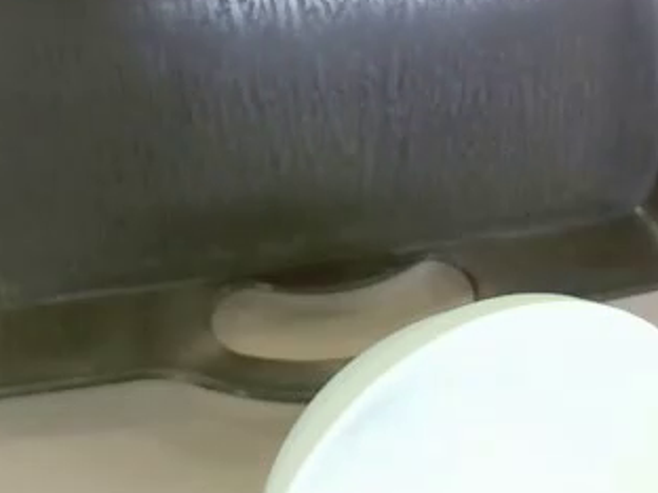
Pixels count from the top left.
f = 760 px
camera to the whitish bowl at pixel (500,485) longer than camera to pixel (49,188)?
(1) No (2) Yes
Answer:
(1) No
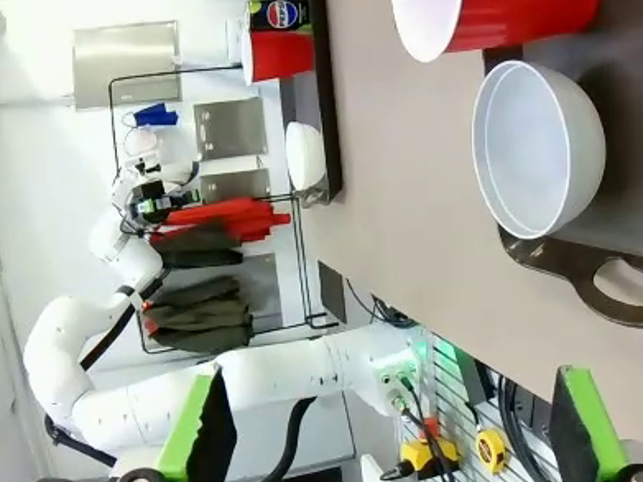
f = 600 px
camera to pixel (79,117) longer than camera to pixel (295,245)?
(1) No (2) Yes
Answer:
(1) No
